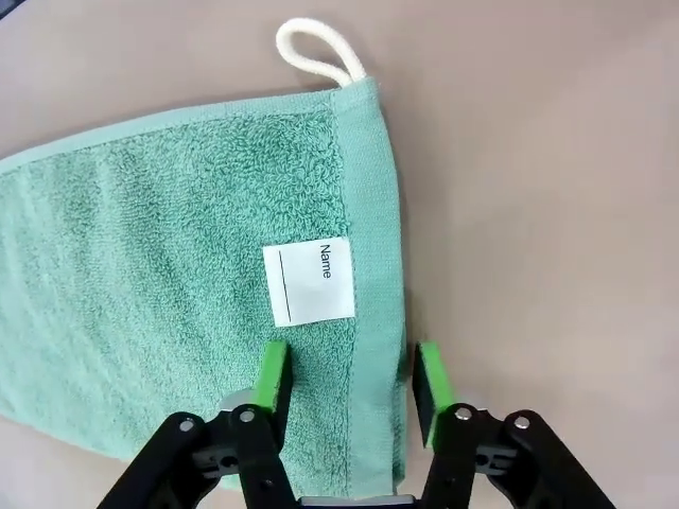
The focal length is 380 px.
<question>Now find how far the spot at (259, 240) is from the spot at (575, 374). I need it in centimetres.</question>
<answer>15.1 cm</answer>
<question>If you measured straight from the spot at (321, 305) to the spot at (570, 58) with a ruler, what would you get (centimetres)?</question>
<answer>13.8 cm</answer>
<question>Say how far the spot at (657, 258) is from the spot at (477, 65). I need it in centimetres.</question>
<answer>11.5 cm</answer>
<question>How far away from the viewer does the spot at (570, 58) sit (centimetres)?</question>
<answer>11.5 cm</answer>
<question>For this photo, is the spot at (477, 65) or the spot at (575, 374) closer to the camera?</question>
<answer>the spot at (477, 65)</answer>
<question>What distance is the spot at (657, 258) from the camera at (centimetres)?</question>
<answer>13.0 cm</answer>
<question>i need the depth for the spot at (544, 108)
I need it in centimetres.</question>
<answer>12.3 cm</answer>
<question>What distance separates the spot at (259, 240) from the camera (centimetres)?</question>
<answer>14.1 cm</answer>
